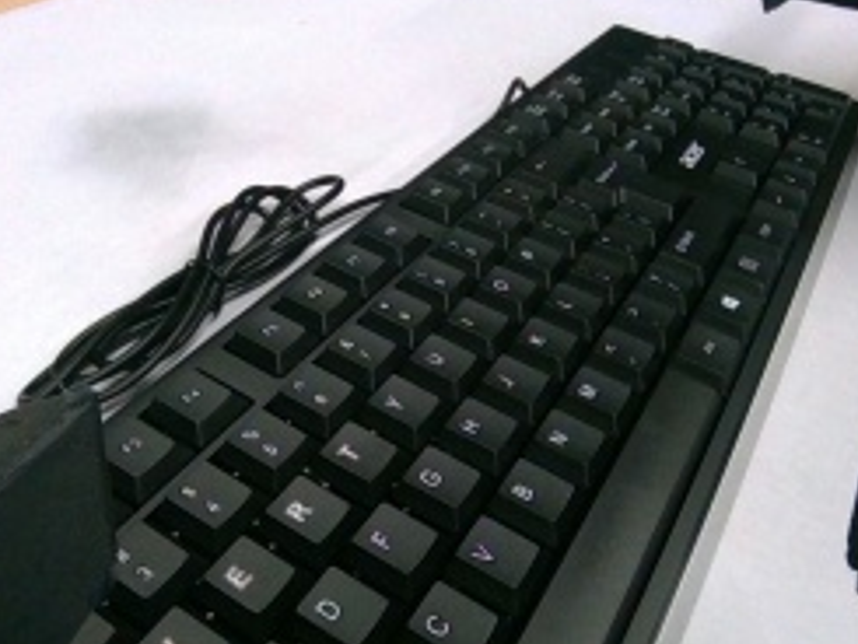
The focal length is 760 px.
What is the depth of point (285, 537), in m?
0.16
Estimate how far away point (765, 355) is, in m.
0.22
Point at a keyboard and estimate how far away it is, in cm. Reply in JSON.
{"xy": [414, 467], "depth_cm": 17.2}
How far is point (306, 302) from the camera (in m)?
0.21
